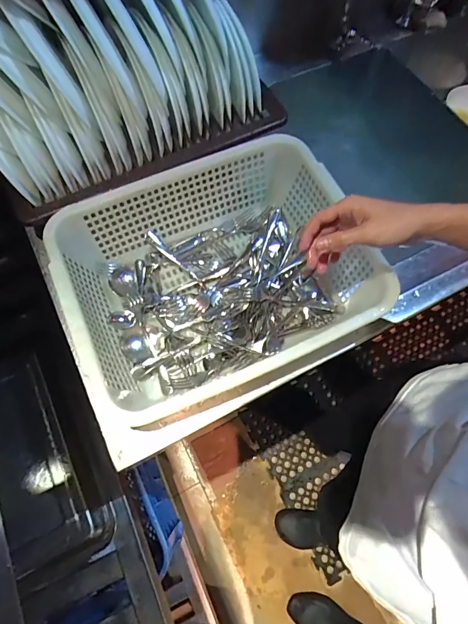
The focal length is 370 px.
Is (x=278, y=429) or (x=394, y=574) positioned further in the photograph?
(x=278, y=429)

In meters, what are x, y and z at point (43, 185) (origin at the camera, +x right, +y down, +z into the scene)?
(-0.294, -0.195, 0.570)

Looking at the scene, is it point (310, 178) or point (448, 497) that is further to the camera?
point (310, 178)

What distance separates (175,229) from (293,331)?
0.28 m

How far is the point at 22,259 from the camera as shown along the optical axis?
0.83 meters

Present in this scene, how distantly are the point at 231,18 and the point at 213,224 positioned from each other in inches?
12.02

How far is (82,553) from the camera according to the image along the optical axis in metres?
0.60

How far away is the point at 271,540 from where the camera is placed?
1.19 m

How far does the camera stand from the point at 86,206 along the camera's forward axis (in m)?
0.56

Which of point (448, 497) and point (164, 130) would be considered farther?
point (164, 130)

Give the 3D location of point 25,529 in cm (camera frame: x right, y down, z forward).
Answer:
(-31.8, 33.3, 56.4)

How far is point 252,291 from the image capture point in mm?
589

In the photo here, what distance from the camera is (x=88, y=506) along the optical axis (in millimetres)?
603

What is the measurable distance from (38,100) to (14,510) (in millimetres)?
601

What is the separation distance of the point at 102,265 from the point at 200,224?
19.0cm

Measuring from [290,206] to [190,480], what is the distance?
0.98m

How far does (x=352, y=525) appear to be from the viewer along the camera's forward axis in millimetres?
456

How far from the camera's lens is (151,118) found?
0.57 meters

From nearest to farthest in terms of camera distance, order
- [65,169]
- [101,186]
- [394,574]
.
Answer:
[394,574] < [65,169] < [101,186]

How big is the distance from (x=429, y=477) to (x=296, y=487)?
98.9 cm

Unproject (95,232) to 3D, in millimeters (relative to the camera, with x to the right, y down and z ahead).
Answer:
(-225, -128, 598)

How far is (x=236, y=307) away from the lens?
0.60 metres

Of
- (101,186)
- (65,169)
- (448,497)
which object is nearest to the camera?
(448,497)
